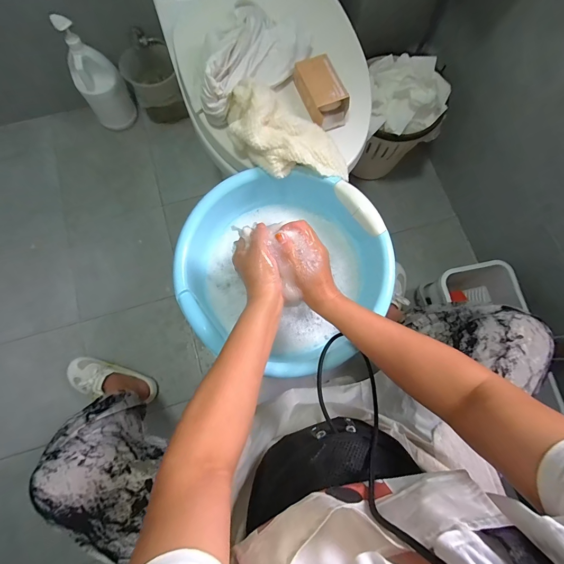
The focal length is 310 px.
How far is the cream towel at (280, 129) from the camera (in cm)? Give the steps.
Opposite edges: (232, 91), (347, 180)
Physical span ≈ 24.2 cm
Span in pixels = √((347 - 232)² + (180 - 91)²) = 145 px
Depth = focal length × physical span / span in pixels = 310 × 24.2 / 145 = 51.7 cm
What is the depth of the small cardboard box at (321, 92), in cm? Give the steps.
Opposite edges: (305, 59), (339, 127)
Physical span ≈ 13.7 cm
Span in pixels = √((339 - 305)² + (127 - 59)²) = 76 px
Depth = focal length × physical span / span in pixels = 310 × 13.7 / 76 = 55.9 cm
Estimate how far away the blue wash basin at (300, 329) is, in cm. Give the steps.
Opposite edges: (173, 273), (396, 273)
Physical span ≈ 38.2 cm
Span in pixels = 396 - 173 = 223 px
Depth = focal length × physical span / span in pixels = 310 × 38.2 / 223 = 53.1 cm
